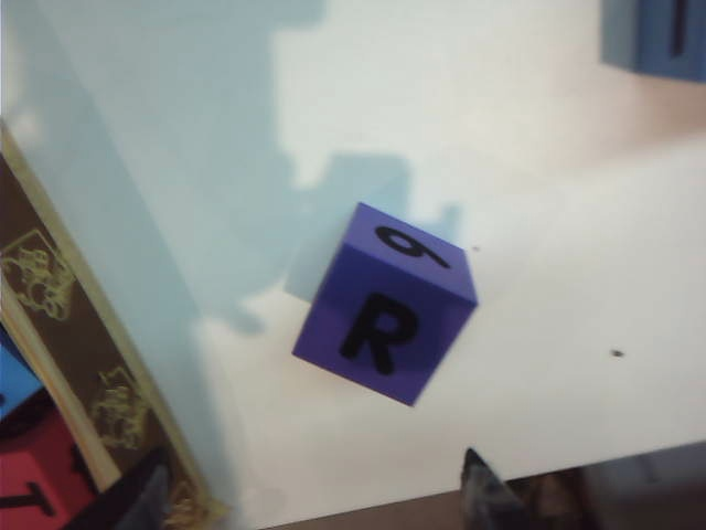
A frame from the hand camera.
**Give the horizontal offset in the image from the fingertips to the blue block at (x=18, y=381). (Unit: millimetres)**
134 millimetres to the left.

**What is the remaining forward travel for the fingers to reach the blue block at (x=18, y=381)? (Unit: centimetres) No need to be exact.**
9 centimetres.

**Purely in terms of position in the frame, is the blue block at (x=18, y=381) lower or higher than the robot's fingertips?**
Higher.

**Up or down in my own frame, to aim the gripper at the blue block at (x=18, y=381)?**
Down.

